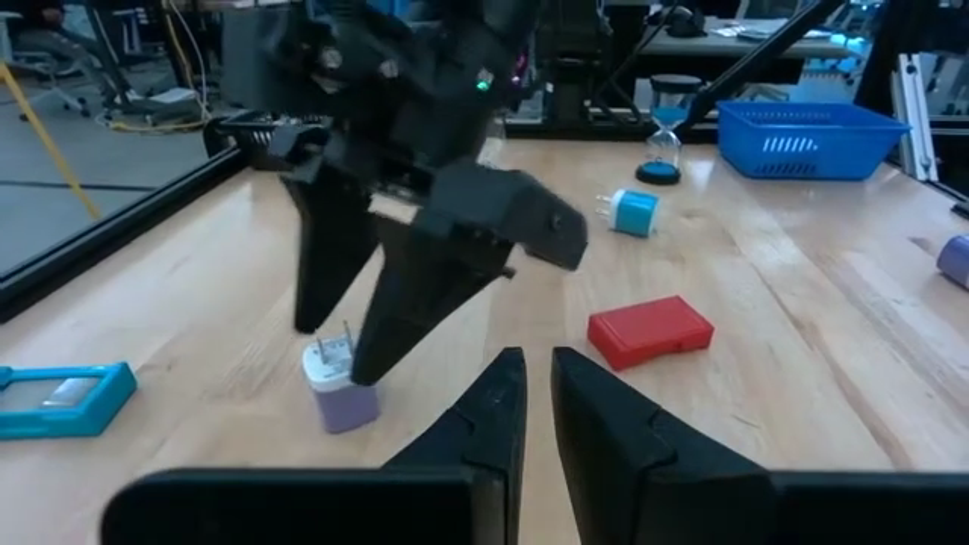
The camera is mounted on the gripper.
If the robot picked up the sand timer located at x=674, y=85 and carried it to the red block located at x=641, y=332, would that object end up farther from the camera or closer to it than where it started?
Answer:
closer
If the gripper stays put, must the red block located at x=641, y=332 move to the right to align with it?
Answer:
no
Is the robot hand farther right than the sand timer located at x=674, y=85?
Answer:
no
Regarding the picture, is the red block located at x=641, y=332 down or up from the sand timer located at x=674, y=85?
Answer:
down
